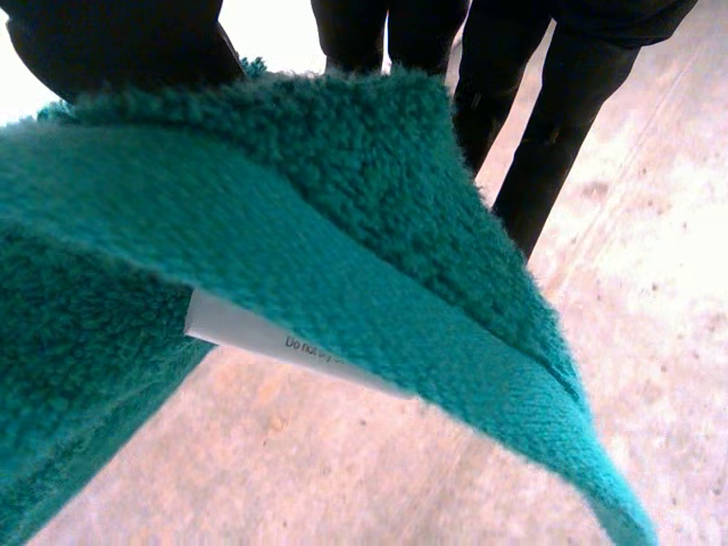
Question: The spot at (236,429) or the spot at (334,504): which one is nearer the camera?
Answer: the spot at (334,504)

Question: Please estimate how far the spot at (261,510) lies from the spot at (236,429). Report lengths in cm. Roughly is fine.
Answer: about 14cm

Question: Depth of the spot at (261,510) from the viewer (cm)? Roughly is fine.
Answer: about 63cm

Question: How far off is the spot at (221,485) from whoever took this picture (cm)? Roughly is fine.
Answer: about 67cm

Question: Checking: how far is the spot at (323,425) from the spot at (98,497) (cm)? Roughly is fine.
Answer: about 40cm

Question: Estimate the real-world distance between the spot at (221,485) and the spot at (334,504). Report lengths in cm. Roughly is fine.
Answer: about 19cm

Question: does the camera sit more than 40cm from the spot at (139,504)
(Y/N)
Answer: Y

